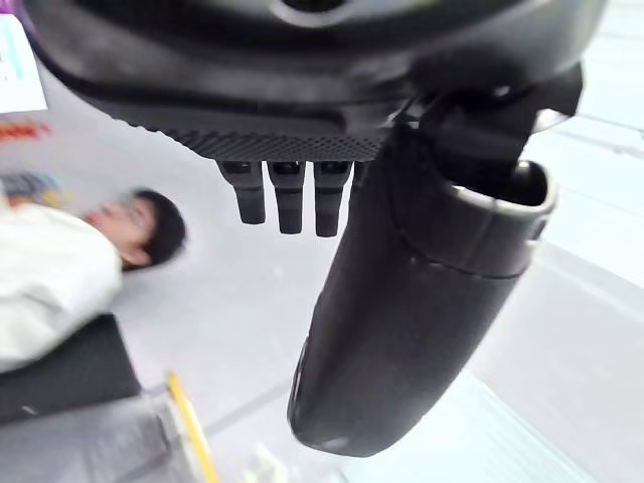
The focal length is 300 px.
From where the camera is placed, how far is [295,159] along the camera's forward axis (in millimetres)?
91

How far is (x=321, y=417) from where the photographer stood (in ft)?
0.232

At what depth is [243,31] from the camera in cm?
4.0

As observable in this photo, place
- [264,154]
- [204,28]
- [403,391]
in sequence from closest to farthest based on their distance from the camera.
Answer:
[204,28]
[403,391]
[264,154]

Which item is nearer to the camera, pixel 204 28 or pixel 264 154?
pixel 204 28

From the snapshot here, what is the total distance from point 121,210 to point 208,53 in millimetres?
939

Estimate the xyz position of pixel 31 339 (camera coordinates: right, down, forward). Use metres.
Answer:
(-0.530, 0.147, 0.522)

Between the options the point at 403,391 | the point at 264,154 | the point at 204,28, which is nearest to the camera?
the point at 204,28

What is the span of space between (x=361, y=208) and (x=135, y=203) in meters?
0.942

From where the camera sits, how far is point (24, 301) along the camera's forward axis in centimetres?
51.8

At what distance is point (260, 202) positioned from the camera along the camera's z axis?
15.1 cm

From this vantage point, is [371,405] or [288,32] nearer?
[288,32]

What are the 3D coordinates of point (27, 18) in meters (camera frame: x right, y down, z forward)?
(-0.045, -0.034, 0.043)

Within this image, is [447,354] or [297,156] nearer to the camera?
[447,354]

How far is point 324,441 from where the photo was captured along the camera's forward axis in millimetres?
75

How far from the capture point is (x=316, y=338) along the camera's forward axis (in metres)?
0.069

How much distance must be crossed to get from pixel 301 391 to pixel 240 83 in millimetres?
67

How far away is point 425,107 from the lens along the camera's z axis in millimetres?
47

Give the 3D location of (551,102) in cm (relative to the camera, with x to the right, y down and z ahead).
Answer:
(3.2, -2.3, 4.6)

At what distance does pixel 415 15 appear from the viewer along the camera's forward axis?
0.125ft

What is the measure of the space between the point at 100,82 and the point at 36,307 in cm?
69.8
